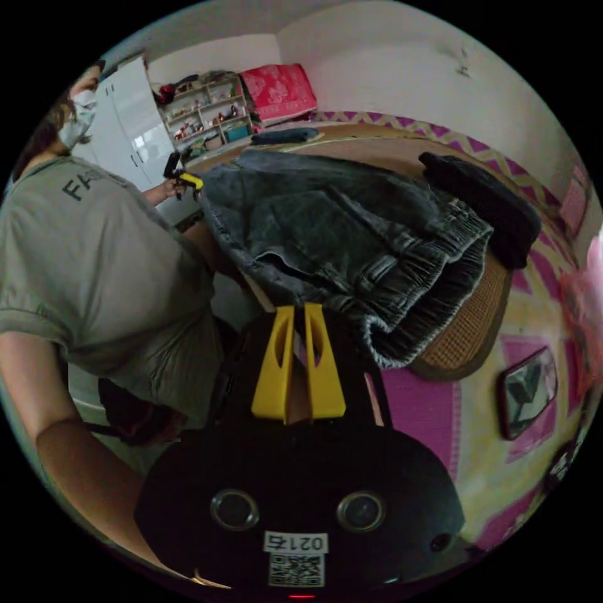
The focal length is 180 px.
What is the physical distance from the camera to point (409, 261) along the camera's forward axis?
0.219 meters

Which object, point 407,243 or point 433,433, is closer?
point 433,433

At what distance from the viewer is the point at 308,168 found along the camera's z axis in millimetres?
534

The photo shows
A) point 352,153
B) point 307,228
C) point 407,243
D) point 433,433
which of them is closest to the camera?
point 433,433

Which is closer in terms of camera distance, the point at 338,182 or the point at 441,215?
the point at 441,215

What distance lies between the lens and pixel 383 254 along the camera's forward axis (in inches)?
9.56

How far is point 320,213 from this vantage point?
32.9 cm

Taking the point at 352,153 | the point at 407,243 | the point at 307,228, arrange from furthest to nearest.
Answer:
the point at 352,153, the point at 307,228, the point at 407,243

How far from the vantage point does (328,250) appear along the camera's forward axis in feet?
0.942

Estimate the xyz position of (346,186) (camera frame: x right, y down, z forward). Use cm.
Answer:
(12.7, -31.8, 41.0)

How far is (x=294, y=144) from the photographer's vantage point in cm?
82.4

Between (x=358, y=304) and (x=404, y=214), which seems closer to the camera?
(x=358, y=304)

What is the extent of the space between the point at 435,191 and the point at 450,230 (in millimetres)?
229

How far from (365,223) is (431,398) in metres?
0.292

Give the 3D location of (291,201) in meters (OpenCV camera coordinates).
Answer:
(-0.018, -0.239, 0.372)

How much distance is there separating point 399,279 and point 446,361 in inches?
5.13

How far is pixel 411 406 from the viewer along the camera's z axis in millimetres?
177

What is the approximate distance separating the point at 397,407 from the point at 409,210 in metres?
0.356

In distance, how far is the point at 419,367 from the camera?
0.191 m

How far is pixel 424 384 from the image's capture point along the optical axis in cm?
18.5

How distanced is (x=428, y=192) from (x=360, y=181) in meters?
0.194

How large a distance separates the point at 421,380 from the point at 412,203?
0.347 meters

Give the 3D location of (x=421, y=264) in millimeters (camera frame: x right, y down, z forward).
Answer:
(167, -55, 207)
